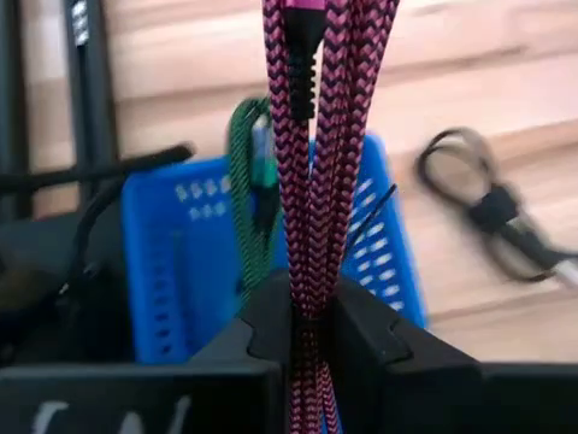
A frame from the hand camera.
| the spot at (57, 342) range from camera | 14.1 centimeters |
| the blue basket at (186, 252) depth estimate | 22.0 centimeters |
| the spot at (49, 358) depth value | 13.7 centimeters |
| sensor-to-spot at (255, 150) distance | 15.2 centimeters |
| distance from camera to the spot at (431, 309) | 21.9 centimeters |
